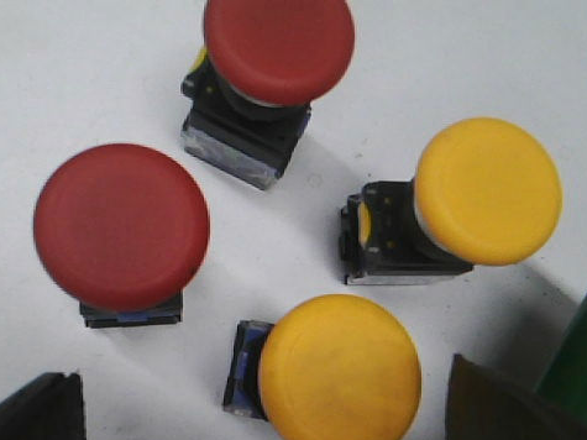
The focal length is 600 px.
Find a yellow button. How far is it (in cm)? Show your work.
Pixel: (340, 370)
Opposite edges: (260, 380), (420, 380)
Apparent span = 420 - 260 = 160 px
Real span ~ 3.8 cm
Depth = focal length * real span / apparent span = 600 * 3.8 / 160 = 14.2 cm
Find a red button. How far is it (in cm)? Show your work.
Pixel: (120, 216)
Opposite edges: (33, 227), (208, 227)
Apparent span = 208 - 33 = 175 px
Real span ~ 3.8 cm
Depth = focal length * real span / apparent span = 600 * 3.8 / 175 = 13.0 cm
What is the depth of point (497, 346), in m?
0.227
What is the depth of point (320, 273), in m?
0.220
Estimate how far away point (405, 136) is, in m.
0.236
